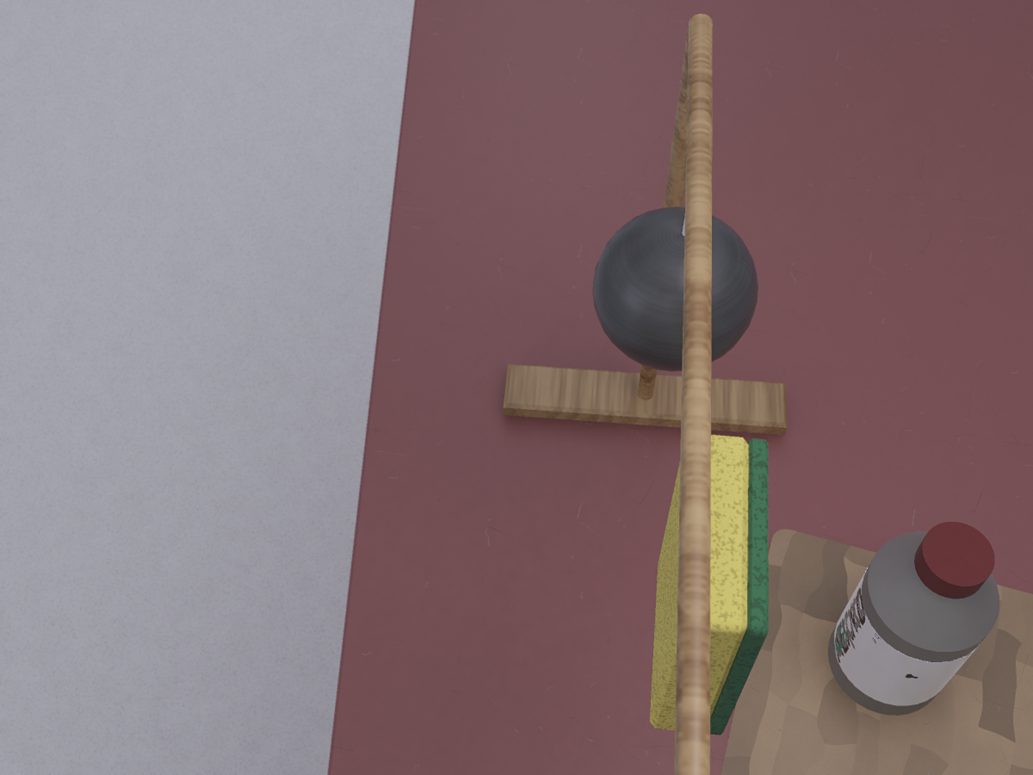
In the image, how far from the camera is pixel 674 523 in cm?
39.8

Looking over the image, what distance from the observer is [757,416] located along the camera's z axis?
68.4 cm

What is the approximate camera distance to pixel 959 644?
0.53 meters

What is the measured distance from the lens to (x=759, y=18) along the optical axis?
0.88 metres

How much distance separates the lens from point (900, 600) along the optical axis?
531mm

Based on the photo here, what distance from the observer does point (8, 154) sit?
1.86 meters

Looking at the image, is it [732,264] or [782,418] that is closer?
[732,264]

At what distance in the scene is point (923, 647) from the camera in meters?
0.53

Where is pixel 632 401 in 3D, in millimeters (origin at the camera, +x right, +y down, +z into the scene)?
(66, 8, 690)

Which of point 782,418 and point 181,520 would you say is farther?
point 181,520

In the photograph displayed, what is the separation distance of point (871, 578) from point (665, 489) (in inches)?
5.95

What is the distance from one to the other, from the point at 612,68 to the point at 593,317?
0.713 feet

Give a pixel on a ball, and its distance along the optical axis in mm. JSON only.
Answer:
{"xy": [655, 288], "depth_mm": 464}

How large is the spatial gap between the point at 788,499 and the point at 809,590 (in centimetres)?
5.5

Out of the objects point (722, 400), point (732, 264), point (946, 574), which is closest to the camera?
point (732, 264)

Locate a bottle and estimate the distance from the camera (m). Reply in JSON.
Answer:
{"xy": [915, 618], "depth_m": 0.528}

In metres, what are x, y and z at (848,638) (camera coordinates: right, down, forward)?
(0.159, 0.120, 0.582)

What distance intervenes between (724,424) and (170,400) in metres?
1.10

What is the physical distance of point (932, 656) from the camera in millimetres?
535
